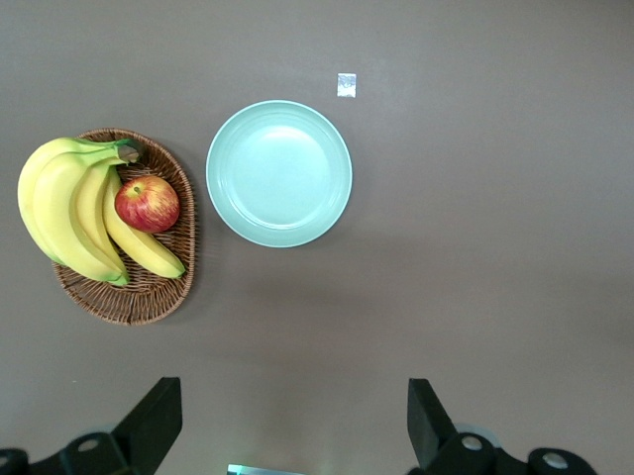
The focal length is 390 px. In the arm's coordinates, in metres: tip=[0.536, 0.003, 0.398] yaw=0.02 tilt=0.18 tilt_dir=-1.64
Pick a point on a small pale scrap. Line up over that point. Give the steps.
Small pale scrap: pixel (346, 85)
Where the gripper would land: (317, 212)
Gap right in the picture ≈ 0.042 m
Gap up in the picture ≈ 0.170 m
Picture right, in the arm's axes = (cos(yaw), sin(yaw)) = (cos(0.02), sin(0.02)) = (1.000, 0.020)
Picture up, in the arm's axes = (-sin(yaw), cos(yaw)) = (-0.020, 1.000)
Move = gap right × picture right + gap up × picture up = 0.042 × (1.000, 0.020) + 0.170 × (-0.020, 1.000) = (0.039, 0.171) m
Goal = tip + move = (0.536, 0.003) + (0.039, 0.171) = (0.575, 0.174) m
Distance to move = √(0.039² + 0.171²) = 0.175 m
Lined up before the move (within 0.02 m)? 0.175 ≥ 0.02, so no
